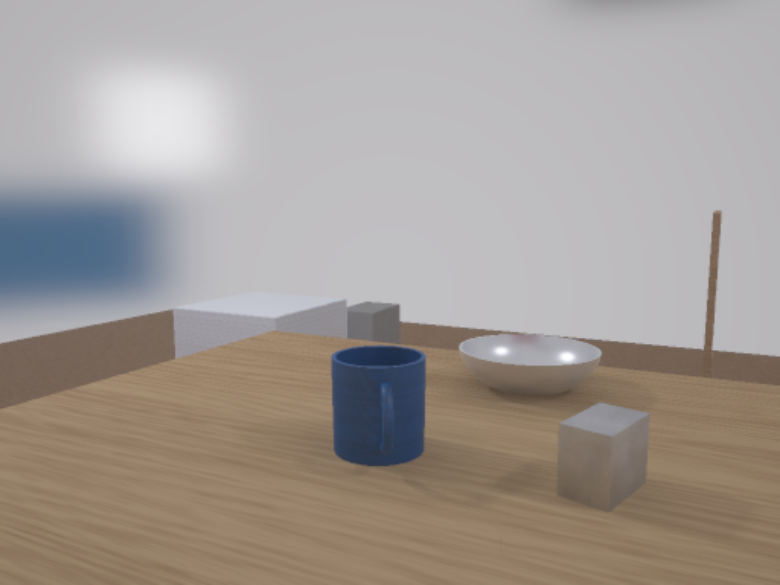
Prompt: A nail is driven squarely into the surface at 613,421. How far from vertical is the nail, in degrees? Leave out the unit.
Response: 0

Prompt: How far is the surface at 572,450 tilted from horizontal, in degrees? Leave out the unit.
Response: 90

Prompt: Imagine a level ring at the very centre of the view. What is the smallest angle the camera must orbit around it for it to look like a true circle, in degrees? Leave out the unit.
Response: 82

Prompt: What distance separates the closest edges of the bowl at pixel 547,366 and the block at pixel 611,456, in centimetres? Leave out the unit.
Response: 17.1

